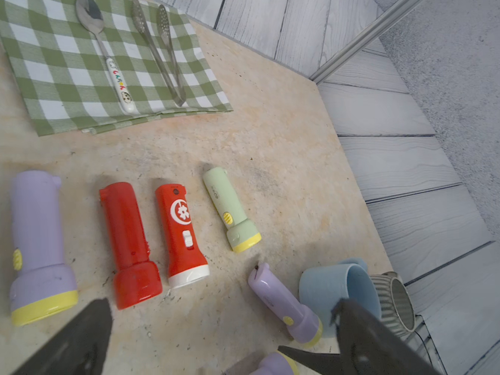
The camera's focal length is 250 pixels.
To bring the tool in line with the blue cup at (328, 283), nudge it right.
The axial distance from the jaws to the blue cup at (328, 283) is 20 centimetres.
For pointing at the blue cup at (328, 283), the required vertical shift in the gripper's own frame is down.
